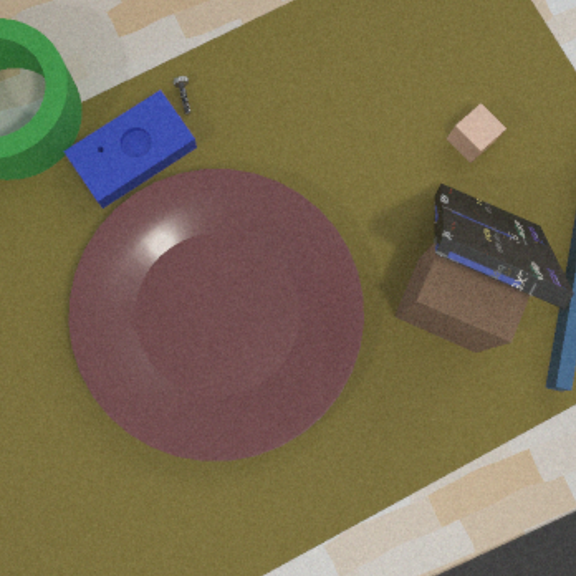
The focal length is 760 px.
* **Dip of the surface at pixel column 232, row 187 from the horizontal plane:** 16 deg
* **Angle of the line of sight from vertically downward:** 10 deg
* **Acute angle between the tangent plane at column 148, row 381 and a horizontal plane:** 20 deg
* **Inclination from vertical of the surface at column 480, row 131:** 90 deg
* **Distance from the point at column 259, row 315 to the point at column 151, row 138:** 16 cm
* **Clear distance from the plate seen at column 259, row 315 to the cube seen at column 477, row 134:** 12 cm
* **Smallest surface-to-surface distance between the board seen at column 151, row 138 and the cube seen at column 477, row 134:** 19 cm
